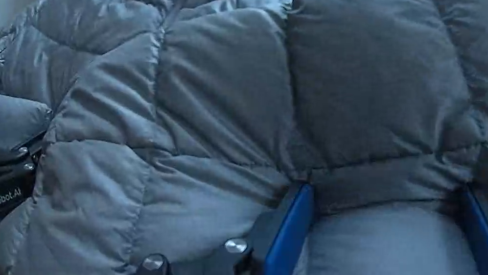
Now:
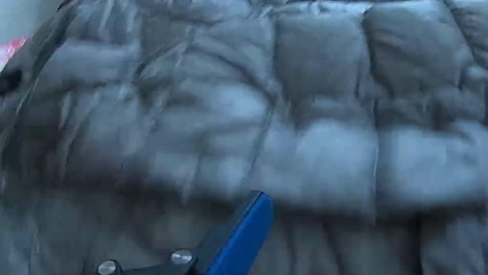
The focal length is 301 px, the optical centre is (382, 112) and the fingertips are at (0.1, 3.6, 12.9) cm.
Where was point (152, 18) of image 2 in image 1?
[58, 51]
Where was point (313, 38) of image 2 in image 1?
[204, 51]
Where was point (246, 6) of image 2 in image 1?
[155, 15]
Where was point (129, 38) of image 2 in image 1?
[36, 84]
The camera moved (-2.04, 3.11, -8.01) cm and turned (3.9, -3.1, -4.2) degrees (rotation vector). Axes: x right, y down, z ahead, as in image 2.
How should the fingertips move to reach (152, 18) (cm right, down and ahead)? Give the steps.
Same point in image 1: (58, 51)
Lens distortion: too large to triangulate
Depth by eye ≈ 21.2 cm
Right of the camera ≈ -21.6 cm
Down from the camera ≈ -8.9 cm
Offset = (right, down, depth) - fingertips = (-21.6, -8.9, 21.2) - (0.1, 3.6, 12.9) = (-21.7, -12.5, 8.3) cm
Between the fingers? no
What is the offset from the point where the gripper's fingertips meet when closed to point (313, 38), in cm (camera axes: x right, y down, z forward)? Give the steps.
Same point in image 1: (204, 51)
Lens distortion: too large to triangulate
Depth by eye ≈ 21.0 cm
Right of the camera ≈ -5.0 cm
Down from the camera ≈ -5.4 cm
Offset = (right, down, depth) - fingertips = (-5.0, -5.4, 21.0) - (0.1, 3.6, 12.9) = (-5.1, -9.0, 8.1) cm
Between the fingers? no
